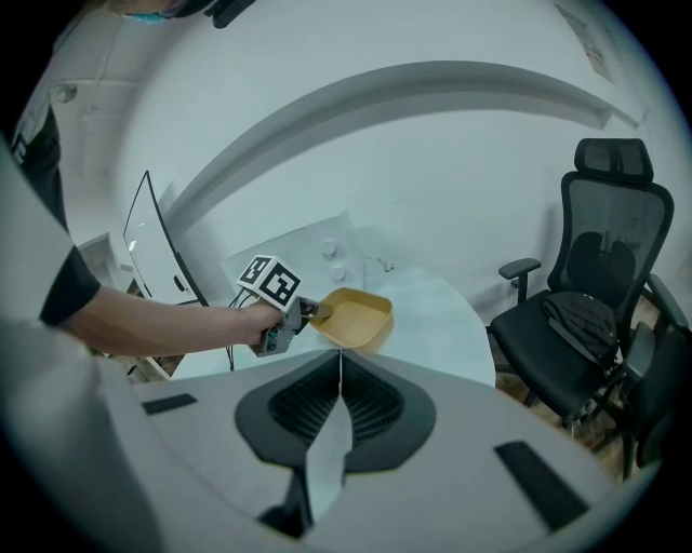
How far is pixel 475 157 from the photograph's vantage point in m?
0.51

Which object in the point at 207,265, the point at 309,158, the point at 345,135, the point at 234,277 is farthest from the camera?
the point at 207,265

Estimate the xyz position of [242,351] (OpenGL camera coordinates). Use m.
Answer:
(-0.316, -0.241, -0.422)

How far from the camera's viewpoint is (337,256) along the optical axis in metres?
0.44

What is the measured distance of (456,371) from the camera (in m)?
0.22

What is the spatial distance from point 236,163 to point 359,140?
67.9 centimetres

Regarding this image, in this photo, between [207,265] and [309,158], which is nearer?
[309,158]

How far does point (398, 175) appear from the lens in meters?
0.62

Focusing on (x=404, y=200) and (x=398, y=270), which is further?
(x=404, y=200)

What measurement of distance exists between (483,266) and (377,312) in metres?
0.77

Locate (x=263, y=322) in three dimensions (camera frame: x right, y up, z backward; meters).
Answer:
(-0.128, -0.077, -0.231)

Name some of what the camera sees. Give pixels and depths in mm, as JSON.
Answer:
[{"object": "container", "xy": [355, 317], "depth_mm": 356}]

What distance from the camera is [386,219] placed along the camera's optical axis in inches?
28.27

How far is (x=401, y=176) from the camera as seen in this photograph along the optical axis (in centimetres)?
62.4

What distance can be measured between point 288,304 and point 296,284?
3.5 centimetres

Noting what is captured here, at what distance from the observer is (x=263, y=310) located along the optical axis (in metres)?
0.23

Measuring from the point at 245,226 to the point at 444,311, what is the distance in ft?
3.44

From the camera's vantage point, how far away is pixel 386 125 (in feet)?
1.77
